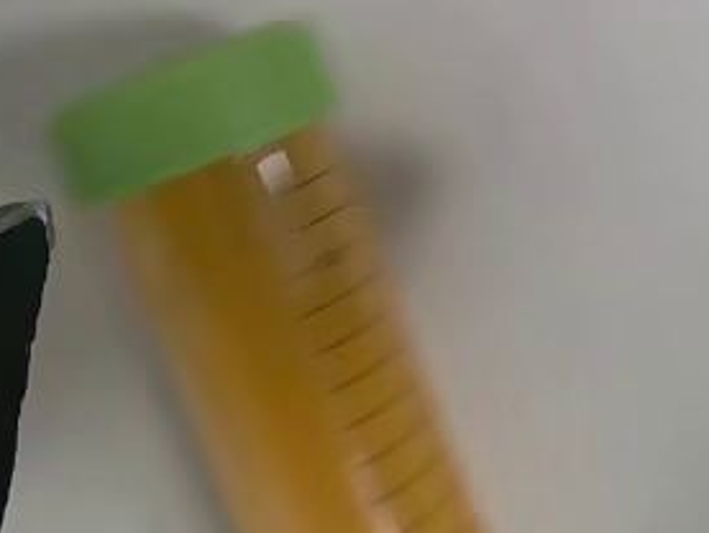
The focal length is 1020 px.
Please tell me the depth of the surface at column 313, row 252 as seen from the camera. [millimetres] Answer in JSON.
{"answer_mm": 118}

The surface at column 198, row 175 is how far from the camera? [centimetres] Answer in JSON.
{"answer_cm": 11.3}

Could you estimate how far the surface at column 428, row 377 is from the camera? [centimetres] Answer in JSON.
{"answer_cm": 13.8}

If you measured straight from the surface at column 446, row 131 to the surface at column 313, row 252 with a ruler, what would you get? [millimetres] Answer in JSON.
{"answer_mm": 28}

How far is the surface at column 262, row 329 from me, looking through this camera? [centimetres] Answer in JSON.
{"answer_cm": 11.8}

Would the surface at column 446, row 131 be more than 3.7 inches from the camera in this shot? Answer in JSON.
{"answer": true}

